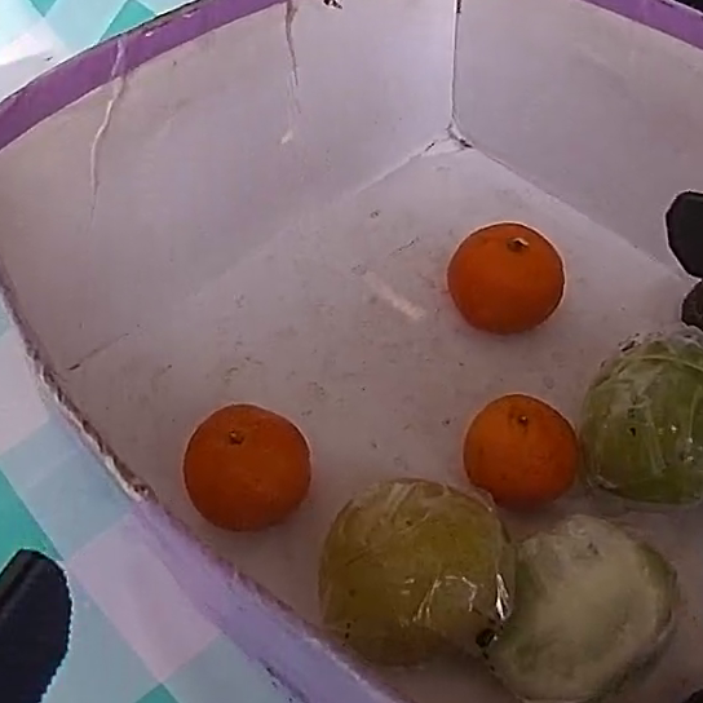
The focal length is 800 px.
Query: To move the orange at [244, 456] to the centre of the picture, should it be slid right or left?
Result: Right
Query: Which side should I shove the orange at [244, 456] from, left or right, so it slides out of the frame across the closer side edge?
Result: Right
